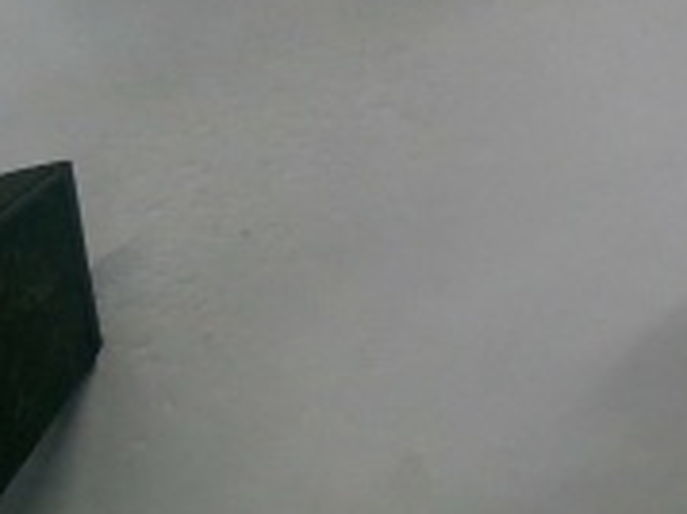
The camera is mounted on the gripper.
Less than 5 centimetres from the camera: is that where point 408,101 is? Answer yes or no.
No.
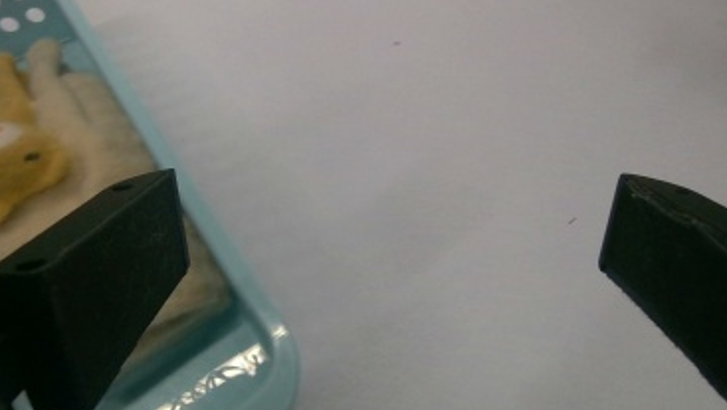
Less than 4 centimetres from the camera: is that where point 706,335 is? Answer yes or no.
No.
